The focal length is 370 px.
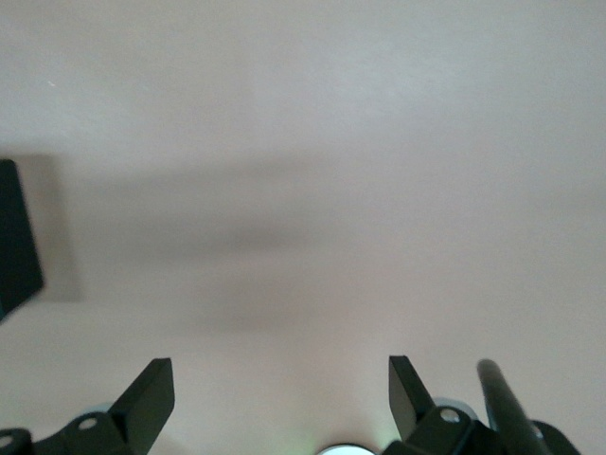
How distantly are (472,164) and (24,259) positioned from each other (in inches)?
27.42

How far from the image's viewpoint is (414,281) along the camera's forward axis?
1.927 ft

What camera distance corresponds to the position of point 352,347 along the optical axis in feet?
2.05

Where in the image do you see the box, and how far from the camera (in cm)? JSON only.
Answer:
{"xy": [15, 237], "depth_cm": 54.9}

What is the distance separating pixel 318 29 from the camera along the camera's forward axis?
0.49 m

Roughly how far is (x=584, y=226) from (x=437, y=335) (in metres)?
0.28

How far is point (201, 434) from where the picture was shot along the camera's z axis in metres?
0.69

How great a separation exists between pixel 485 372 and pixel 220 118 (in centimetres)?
48.4

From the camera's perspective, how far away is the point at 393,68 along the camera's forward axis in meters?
0.50

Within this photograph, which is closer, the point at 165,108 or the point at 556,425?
the point at 165,108

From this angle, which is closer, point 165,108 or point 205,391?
point 165,108

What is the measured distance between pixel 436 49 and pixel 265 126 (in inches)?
10.04

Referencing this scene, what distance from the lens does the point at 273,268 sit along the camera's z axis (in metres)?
0.59

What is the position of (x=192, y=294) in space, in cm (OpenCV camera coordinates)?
(-18.8, 10.9, 61.2)

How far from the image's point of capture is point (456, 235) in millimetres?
563

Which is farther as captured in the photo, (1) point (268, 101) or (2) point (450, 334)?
(2) point (450, 334)

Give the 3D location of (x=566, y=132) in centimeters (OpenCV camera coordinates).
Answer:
(36.9, -13.7, 51.3)

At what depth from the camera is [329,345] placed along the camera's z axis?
0.63 meters
